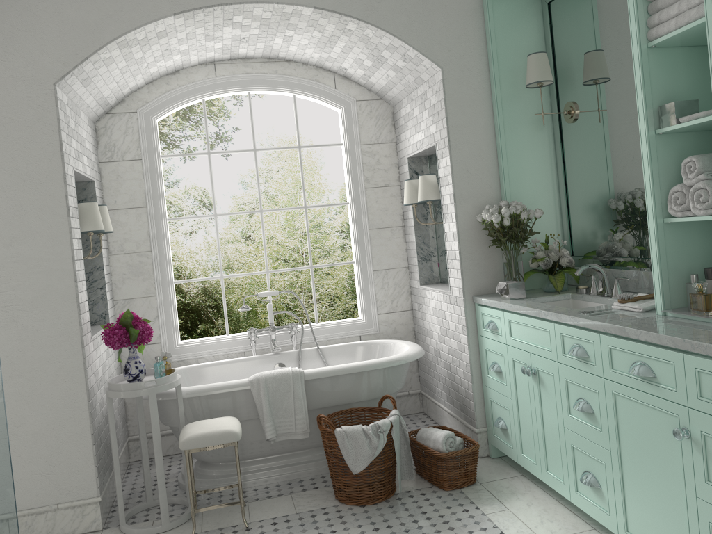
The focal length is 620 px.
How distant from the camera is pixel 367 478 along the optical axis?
3.75 m

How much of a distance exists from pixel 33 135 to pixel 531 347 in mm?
3221

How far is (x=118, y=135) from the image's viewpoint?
16.3ft

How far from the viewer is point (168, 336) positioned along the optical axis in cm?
504

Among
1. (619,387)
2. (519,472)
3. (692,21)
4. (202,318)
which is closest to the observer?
(692,21)

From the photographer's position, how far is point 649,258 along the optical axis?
358 centimetres

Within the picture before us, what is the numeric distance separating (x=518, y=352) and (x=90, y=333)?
8.90 ft

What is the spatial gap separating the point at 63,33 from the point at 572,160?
3385 millimetres

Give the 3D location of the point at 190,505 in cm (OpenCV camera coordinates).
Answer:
(-96, 153, 357)

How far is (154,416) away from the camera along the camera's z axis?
12.1ft

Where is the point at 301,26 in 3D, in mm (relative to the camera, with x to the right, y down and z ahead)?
(-394, -1548, 4449)

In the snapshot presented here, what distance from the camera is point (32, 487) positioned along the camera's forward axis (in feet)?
12.2

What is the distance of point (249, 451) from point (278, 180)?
6572 mm

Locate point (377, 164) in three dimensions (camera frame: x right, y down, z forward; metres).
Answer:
(0.19, -0.68, 5.44)

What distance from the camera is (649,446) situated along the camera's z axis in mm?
2653

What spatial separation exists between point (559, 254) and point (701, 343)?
1.81m

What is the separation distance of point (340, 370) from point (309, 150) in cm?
671

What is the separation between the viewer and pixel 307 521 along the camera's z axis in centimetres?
363

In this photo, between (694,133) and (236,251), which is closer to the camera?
(694,133)

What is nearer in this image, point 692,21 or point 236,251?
point 692,21

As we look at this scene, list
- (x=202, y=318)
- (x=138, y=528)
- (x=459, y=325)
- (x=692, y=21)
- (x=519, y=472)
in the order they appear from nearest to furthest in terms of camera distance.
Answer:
(x=692, y=21) < (x=138, y=528) < (x=519, y=472) < (x=459, y=325) < (x=202, y=318)

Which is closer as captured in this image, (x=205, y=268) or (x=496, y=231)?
(x=496, y=231)

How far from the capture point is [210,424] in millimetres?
3720
